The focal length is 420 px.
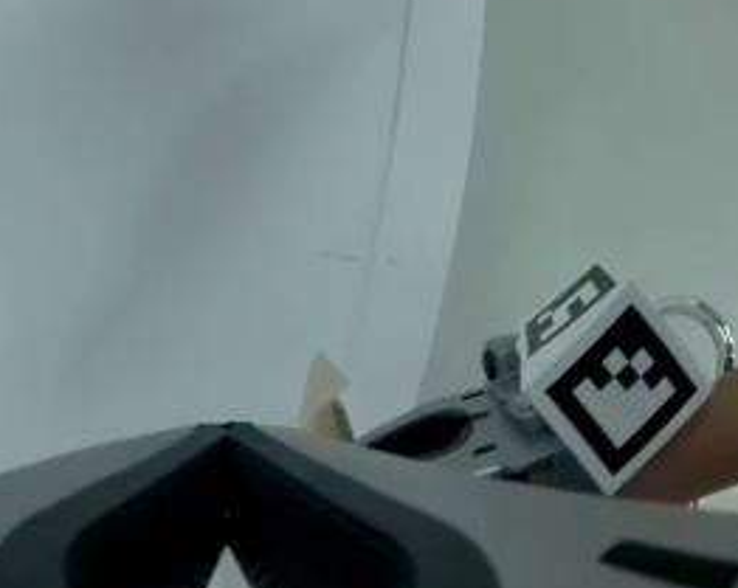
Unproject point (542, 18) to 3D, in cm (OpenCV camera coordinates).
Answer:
(32.3, -44.5, 65.4)

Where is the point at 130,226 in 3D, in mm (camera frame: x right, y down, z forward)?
(-238, -65, 378)

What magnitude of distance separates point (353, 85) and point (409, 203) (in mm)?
140

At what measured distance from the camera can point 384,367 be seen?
50.2 centimetres

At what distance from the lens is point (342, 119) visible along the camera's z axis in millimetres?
425

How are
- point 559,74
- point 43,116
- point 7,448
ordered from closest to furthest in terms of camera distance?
point 43,116
point 7,448
point 559,74

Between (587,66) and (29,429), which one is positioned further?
(587,66)

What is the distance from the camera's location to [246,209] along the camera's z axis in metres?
0.414

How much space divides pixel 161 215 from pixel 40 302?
16.9cm

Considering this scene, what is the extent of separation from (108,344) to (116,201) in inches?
6.24

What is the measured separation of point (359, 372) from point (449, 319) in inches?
9.73

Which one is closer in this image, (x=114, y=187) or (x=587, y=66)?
(x=114, y=187)

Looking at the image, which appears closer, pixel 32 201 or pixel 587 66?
pixel 32 201

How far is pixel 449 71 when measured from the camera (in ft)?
1.477

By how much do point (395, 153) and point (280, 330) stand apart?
0.746 feet

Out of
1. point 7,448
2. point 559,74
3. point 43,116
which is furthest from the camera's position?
point 559,74

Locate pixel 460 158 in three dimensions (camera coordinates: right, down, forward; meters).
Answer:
(0.106, -0.146, 0.475)

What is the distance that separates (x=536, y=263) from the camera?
73.0 centimetres

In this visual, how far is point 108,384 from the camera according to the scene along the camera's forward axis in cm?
40.6

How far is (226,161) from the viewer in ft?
1.301

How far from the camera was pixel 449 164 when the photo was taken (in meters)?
0.473

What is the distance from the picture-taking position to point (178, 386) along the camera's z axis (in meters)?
0.433

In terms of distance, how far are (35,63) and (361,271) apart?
0.424 meters
